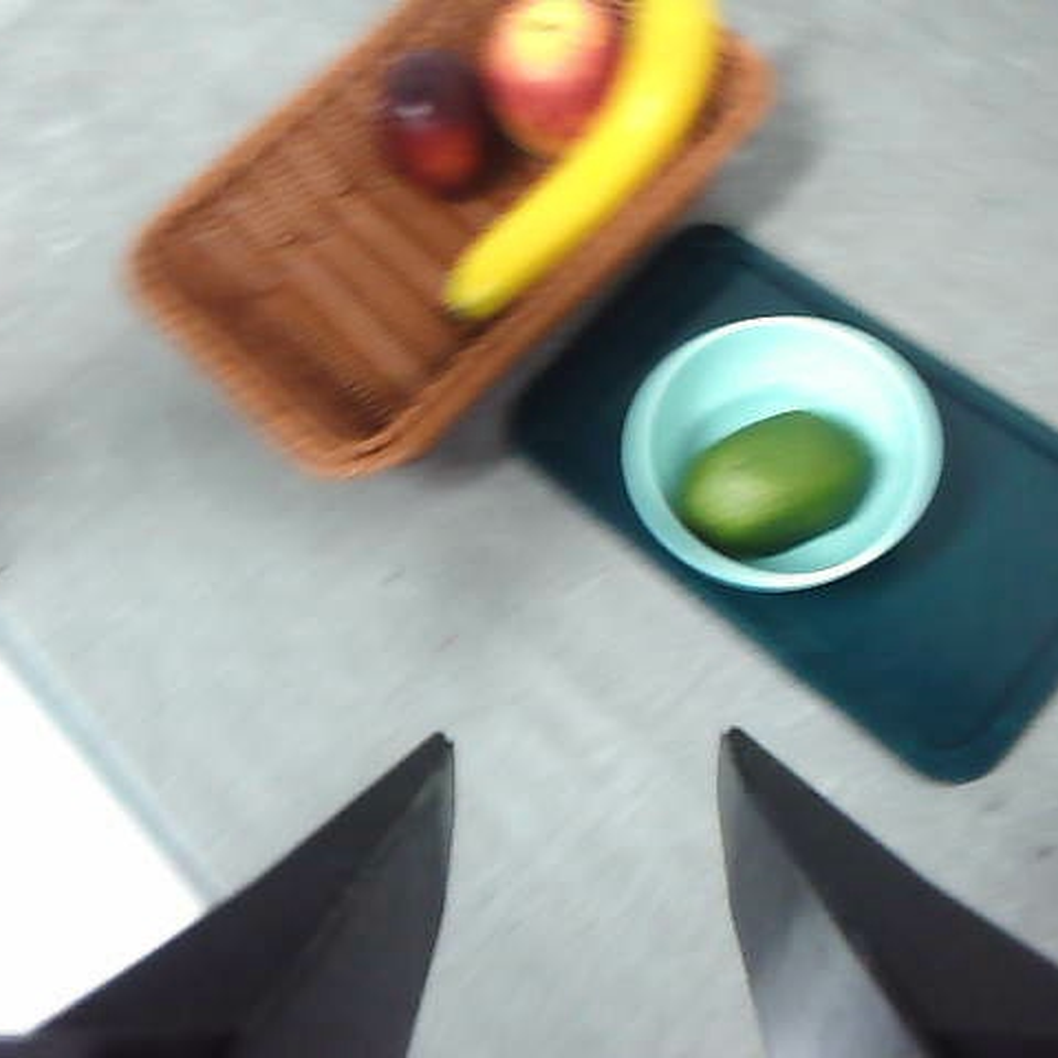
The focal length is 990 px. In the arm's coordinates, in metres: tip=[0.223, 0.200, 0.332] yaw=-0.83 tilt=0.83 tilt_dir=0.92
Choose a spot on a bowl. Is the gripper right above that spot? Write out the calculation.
Bowl: pixel (679, 433)
Going straight down, the gripper lands at: (724, 923)
Gap right in the image ~ -0.006 m
Gap up in the image ~ 0.199 m
Image right, in the arm's axes = (cos(yaw), sin(yaw)) = (cos(-0.83), sin(-0.83)) = (0.675, -0.738)
Image up, in the arm's axes = (-sin(yaw), cos(yaw)) = (0.738, 0.675)
Move = gap right * image right + gap up * image up = -0.006 * (0.675, -0.738) + 0.199 * (0.738, 0.675) = (0.143, 0.139) m
Goal = tip + move = (0.223, 0.200) + (0.143, 0.139) = (0.366, 0.339) m
Length of the move = sqrt(0.143**2 + 0.139**2) = 0.199 m
Lined up (within 0.02 m)? 0.199 >= 0.02, so no
